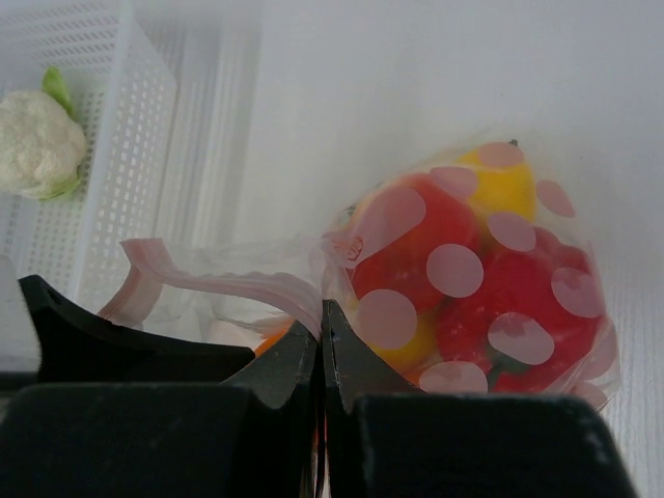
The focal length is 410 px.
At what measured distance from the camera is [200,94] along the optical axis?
1.364 feet

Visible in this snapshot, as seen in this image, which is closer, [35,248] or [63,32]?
[63,32]

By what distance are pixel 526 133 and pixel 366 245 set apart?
0.610 ft

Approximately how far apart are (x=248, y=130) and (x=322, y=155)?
0.084m

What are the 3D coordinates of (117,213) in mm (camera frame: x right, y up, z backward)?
(-180, 33, -340)

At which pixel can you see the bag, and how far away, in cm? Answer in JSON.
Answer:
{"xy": [488, 291], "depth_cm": 19.7}

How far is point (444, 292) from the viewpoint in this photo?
0.193 m

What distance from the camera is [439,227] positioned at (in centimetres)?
20.5

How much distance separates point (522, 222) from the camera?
222 mm

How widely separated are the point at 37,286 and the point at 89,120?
39.8 centimetres

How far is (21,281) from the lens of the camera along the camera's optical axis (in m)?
0.146

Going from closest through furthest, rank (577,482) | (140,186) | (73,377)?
(577,482), (73,377), (140,186)

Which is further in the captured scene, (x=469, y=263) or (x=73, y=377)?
(x=469, y=263)

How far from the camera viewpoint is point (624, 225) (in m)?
0.273

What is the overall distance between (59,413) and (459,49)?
14.47 inches

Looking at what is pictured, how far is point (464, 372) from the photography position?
186 mm

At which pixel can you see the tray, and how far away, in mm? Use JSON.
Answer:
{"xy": [125, 125], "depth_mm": 331}

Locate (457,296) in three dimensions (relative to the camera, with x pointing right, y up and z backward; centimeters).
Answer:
(6.0, -2.1, -19.3)

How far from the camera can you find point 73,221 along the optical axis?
453mm
